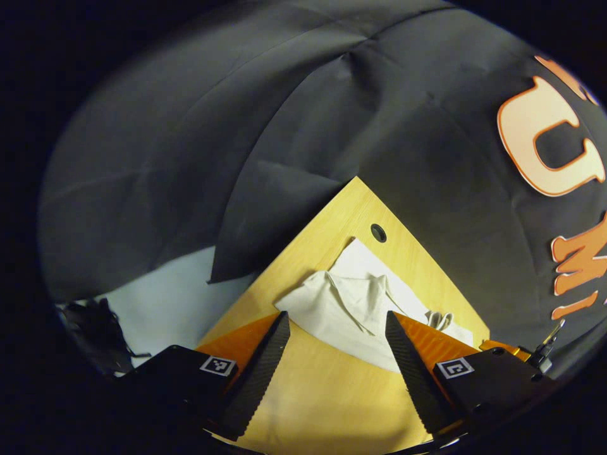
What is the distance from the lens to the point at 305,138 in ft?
1.34

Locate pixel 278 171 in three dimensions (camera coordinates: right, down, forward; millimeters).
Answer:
(-64, -153, 474)

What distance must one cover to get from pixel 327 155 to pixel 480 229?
496 millimetres

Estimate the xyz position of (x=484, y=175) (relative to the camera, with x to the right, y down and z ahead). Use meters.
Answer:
(0.430, -0.150, 0.328)

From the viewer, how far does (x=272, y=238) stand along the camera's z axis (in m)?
0.66

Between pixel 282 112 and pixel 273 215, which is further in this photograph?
pixel 273 215

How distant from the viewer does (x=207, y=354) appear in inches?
2.84

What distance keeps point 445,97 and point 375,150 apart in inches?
9.68

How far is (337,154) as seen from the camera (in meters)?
0.48

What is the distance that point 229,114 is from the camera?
28.0 cm

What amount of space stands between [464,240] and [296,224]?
1.770ft

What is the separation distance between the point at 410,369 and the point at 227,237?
58.9cm

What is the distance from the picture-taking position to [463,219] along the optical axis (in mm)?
438

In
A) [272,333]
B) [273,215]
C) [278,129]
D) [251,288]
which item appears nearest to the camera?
[272,333]

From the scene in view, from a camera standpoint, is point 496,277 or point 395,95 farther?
point 496,277

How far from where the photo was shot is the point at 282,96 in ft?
0.97

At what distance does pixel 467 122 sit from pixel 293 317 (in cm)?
55.7

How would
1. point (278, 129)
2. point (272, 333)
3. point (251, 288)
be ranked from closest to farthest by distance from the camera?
point (272, 333), point (251, 288), point (278, 129)

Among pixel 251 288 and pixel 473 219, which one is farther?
pixel 473 219

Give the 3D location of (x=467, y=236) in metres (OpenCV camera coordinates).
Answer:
(0.483, 0.030, 0.455)

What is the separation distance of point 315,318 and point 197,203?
1.263ft

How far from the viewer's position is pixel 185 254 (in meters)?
0.57

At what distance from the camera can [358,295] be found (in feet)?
1.09
